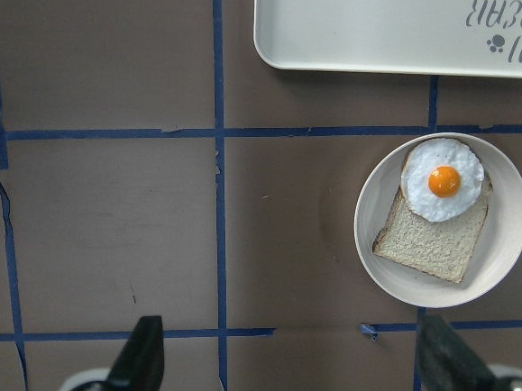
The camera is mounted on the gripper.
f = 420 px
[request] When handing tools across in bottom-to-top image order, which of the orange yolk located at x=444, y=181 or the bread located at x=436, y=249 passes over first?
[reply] the bread
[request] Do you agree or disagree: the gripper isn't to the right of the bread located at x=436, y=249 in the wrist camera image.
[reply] agree
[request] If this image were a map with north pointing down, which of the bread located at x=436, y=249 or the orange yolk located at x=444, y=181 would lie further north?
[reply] the bread
